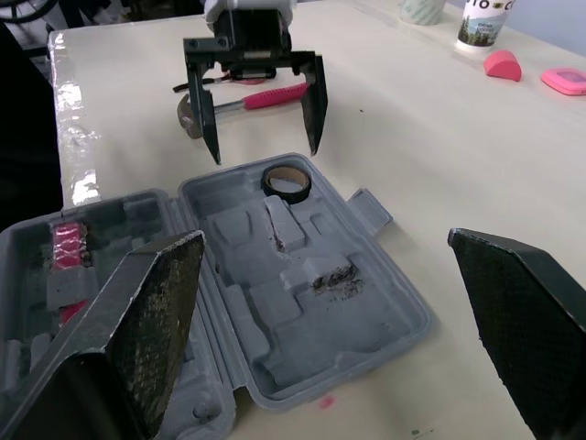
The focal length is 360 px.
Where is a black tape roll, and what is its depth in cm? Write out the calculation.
Position in the image: (296, 174)
Edges: (263, 175), (309, 191)
Apparent size = √((309 − 263)² + (191 − 175)²) = 49 px
True size ≈ 4.3 cm
Depth = focal length × true size ÷ apparent size = 360 × 4.3 ÷ 49 = 31.6 cm
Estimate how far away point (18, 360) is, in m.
0.203
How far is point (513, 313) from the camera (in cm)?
7.3
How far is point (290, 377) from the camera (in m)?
0.202
